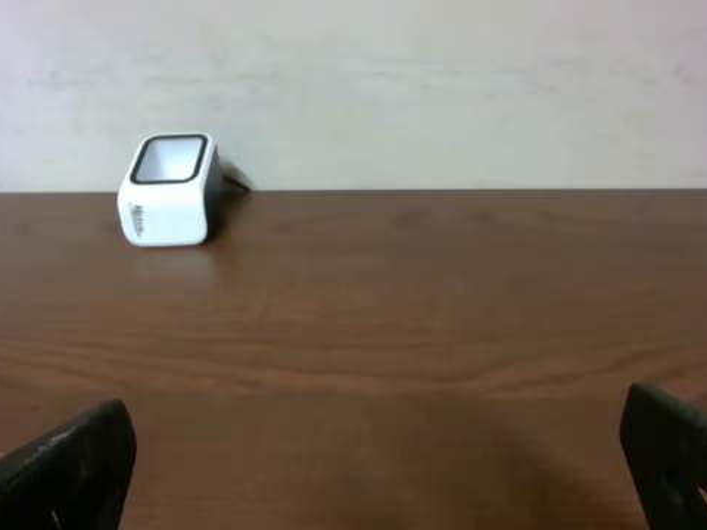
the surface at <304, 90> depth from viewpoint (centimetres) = 55.9
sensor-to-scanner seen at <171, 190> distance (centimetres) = 48.0
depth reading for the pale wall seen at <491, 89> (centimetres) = 53.8
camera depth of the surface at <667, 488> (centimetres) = 8.2
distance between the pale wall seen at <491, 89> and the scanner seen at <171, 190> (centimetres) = 36.6
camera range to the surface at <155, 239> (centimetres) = 50.0
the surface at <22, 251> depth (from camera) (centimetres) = 51.7
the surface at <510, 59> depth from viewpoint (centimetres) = 52.1
